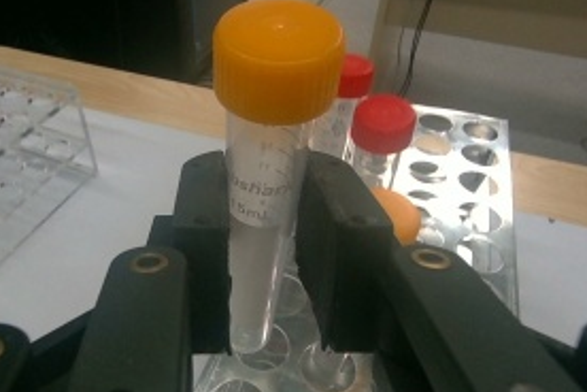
Q: A robot reported the orange-capped tube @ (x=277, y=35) as the more distant object compared with the red cap @ (x=383, y=118). Was that report accurate?
A: No.
Q: If you set aside whichever of the orange-capped tube and the red cap @ (x=383, y=118) is farther from the camera, is the orange-capped tube what remains?
A: Yes.
Q: Suppose the red cap @ (x=383, y=118) is centered in the frame; which way should the camera turn to center the orange-capped tube instead, right or left?
A: Left.
Q: If the two objects switched spots, which would shift left in the camera's view, the red cap @ (x=383, y=118) or the orange-capped tube?
A: The red cap.
